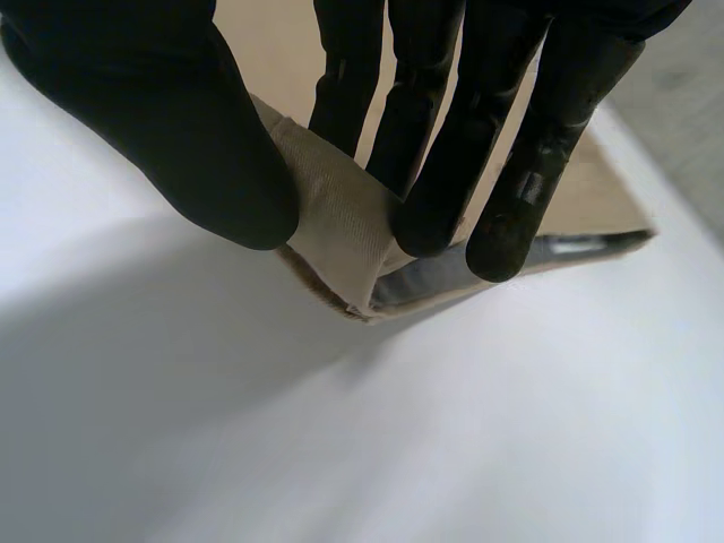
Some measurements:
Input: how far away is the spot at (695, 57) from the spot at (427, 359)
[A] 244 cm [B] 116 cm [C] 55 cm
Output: [C] 55 cm
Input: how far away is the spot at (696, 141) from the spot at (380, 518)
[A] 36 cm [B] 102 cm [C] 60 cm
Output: [C] 60 cm
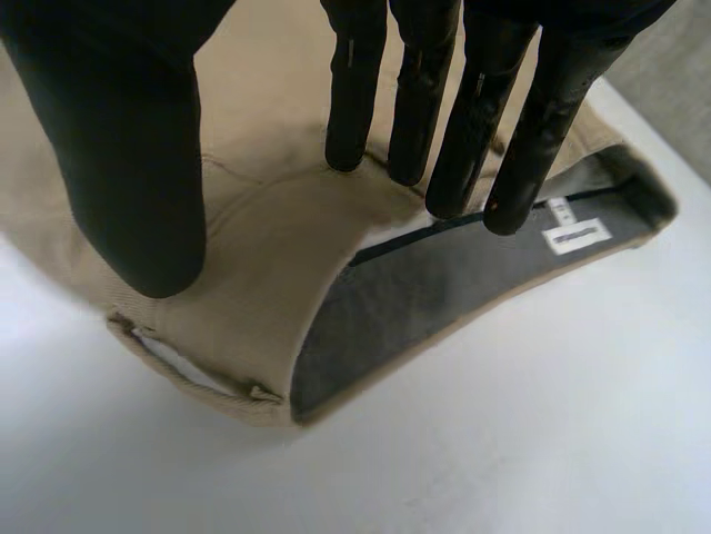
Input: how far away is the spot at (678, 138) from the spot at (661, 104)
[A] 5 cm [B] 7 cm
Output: [A] 5 cm
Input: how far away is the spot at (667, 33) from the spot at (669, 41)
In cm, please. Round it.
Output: 1 cm
